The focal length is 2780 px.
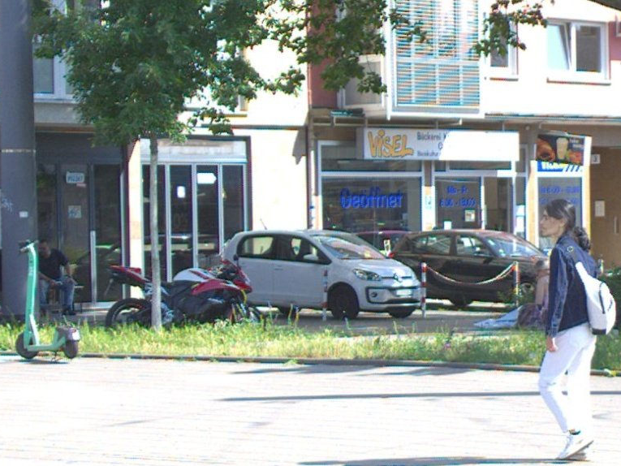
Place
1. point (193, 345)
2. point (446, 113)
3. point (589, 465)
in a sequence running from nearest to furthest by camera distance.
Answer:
point (589, 465) < point (193, 345) < point (446, 113)

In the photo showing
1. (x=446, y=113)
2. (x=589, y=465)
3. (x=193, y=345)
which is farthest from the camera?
(x=446, y=113)

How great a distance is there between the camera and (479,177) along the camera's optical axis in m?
62.0

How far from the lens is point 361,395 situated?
22.2 metres

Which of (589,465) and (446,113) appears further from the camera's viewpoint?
(446,113)

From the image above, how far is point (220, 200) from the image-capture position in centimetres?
5043

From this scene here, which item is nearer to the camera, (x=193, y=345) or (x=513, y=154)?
(x=193, y=345)

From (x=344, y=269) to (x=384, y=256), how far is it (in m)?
0.73

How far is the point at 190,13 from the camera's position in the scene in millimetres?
29719

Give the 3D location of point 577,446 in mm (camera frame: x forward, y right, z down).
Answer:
(18363, 1766, 1401)

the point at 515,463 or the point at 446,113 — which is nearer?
the point at 515,463

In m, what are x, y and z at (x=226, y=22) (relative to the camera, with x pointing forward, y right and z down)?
(30.35, -0.91, -2.27)

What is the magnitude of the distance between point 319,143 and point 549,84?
7.54 meters

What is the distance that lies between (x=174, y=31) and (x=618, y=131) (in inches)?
1238

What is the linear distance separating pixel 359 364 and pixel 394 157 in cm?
3689

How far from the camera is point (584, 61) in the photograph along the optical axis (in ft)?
204

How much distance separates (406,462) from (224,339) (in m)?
10.9

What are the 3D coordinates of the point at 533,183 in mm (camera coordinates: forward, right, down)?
(57759, 4642, -1015)

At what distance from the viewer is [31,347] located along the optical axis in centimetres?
2841

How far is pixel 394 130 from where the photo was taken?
175 feet

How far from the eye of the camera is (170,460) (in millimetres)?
18252

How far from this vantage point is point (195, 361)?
2593cm

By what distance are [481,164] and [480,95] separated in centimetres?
806
